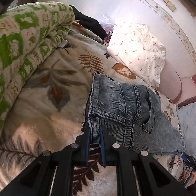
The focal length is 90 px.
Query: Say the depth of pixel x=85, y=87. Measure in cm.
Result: 23.5 centimeters
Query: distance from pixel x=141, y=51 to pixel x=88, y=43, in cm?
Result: 25.6 centimeters
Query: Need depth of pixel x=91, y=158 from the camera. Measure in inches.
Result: 5.8 inches
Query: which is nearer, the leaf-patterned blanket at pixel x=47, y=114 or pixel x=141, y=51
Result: The leaf-patterned blanket at pixel x=47, y=114
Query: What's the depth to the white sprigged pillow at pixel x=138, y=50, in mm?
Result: 383 millimeters
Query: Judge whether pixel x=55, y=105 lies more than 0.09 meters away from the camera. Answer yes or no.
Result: Yes
